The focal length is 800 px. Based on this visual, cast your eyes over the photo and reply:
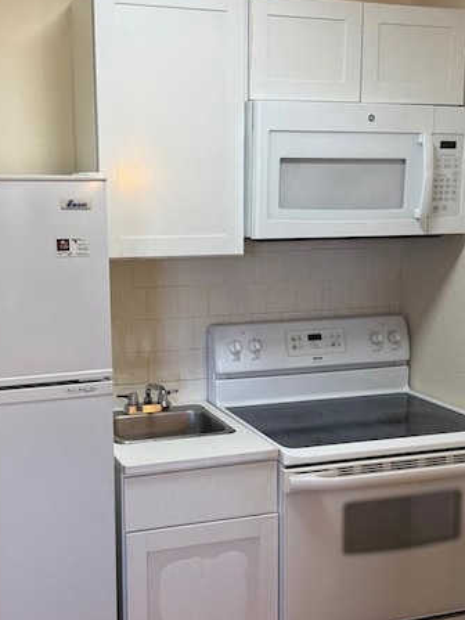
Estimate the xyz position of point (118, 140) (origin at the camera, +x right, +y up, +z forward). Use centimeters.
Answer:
(-32, 47, 224)

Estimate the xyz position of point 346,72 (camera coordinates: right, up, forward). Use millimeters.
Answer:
(346, 722, 2475)

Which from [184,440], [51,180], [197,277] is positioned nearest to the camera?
[51,180]

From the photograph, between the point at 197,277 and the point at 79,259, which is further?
the point at 197,277

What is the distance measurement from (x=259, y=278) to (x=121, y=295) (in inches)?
19.9

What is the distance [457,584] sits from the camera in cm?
241

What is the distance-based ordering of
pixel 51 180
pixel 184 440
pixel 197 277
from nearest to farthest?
pixel 51 180 < pixel 184 440 < pixel 197 277

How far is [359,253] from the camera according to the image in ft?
9.71

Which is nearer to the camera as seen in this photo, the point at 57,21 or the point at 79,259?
the point at 79,259

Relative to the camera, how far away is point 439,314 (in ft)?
9.21

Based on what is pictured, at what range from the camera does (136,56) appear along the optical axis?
2.24 meters

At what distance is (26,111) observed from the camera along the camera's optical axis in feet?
8.13

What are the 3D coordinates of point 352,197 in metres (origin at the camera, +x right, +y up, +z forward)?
(0.37, 0.35, 2.51)

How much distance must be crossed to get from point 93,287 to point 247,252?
89cm

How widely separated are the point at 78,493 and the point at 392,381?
1.37 metres

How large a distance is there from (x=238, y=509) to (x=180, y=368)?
0.65 meters

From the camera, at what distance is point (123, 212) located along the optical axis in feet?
7.46

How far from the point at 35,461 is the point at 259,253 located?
1174 millimetres

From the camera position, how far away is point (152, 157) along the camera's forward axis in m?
2.29

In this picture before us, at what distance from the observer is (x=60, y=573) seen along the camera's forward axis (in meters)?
2.03

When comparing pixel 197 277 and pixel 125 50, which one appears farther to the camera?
pixel 197 277

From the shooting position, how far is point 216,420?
2.54m

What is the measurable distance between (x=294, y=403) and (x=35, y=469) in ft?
3.55
